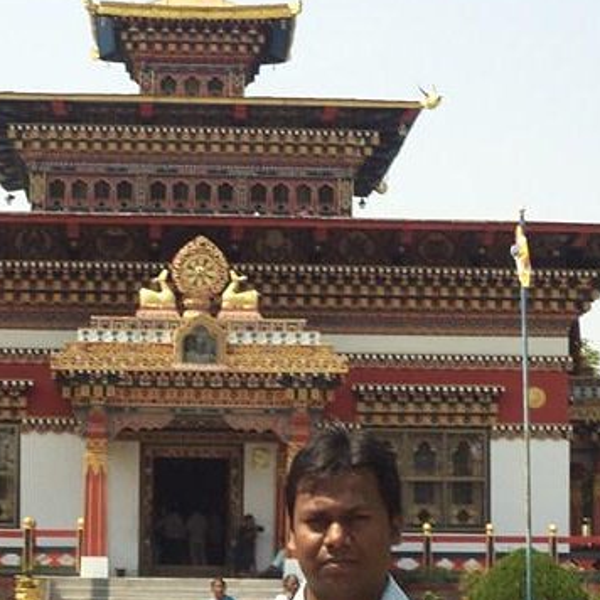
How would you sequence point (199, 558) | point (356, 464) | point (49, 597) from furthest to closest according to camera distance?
point (199, 558) → point (49, 597) → point (356, 464)

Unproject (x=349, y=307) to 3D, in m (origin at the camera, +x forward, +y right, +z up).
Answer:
(32.96, 0.95, -0.15)

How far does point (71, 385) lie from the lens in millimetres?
29962

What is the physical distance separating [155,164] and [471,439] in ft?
29.8

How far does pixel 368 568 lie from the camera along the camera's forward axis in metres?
4.29

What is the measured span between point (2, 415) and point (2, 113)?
25.0 ft

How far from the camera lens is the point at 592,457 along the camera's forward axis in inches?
1404

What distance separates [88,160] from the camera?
36260mm

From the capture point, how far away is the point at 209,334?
30.3m

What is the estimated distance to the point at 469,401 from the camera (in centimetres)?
3256

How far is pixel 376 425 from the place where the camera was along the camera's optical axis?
106 feet

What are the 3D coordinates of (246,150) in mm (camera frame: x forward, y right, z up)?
(36310, -1120, 3140)

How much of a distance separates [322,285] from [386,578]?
94.0ft

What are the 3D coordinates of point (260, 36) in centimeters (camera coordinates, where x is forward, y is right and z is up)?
(3922, -90, 598)

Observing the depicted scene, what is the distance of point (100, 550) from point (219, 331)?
437 centimetres

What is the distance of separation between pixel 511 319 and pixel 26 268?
9.32 m

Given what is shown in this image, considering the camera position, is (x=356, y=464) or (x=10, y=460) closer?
(x=356, y=464)

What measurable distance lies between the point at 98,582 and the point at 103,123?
11331mm

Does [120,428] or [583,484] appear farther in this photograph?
[583,484]

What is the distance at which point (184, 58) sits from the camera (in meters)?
39.1

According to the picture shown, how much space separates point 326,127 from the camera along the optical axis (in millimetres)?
36745

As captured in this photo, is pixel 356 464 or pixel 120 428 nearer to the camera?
pixel 356 464

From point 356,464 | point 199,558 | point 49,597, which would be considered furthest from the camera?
point 199,558
